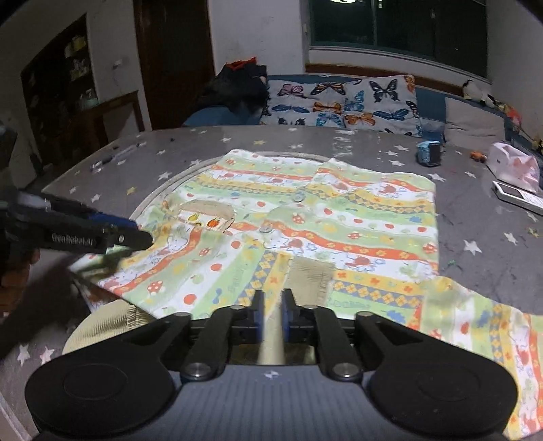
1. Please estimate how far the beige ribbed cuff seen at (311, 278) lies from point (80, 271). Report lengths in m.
Around 0.217 meters.
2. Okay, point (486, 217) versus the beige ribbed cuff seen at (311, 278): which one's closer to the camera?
The beige ribbed cuff seen at (311, 278) is closer to the camera.
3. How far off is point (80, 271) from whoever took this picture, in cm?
I'd say 19.5 centimeters.
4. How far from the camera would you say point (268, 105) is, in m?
I'd say 1.715 meters.
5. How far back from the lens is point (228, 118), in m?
It's 1.460 meters away.
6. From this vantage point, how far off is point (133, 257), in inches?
Estimated at 8.2 inches.
